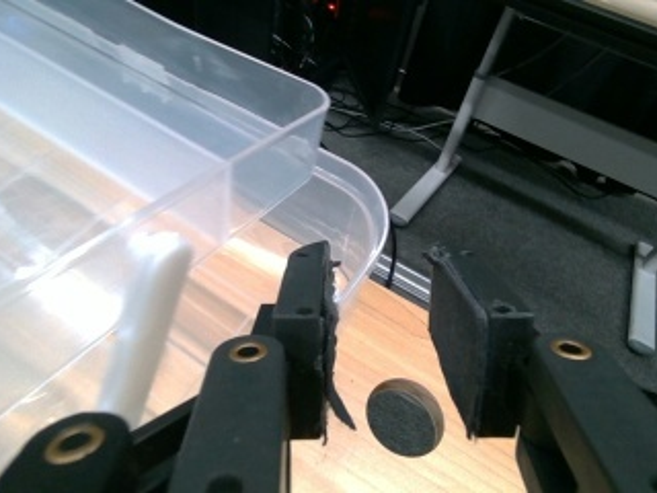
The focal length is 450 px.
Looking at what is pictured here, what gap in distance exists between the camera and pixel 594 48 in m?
1.410

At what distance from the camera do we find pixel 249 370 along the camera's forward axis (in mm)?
65

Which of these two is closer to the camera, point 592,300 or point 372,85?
point 592,300

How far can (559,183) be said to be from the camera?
1714 mm

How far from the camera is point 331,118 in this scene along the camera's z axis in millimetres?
1776

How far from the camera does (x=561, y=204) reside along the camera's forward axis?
1.621m

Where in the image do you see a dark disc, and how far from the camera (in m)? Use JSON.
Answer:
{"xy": [403, 418], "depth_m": 0.274}

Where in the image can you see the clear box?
(62, 206)

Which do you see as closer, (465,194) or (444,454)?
(444,454)

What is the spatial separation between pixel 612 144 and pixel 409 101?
840 mm

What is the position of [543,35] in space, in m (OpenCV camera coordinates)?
(0.694, -0.681, 1.411)

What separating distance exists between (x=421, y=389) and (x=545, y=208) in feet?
4.928

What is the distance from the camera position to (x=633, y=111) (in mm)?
1500

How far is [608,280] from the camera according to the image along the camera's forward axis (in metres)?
1.376

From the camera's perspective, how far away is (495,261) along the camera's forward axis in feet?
4.428

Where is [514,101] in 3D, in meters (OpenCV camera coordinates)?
(0.579, -0.451, 1.365)

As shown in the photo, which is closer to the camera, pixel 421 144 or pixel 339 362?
pixel 339 362

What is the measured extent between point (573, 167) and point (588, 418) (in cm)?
196.0

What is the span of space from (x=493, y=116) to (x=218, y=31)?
0.922 metres
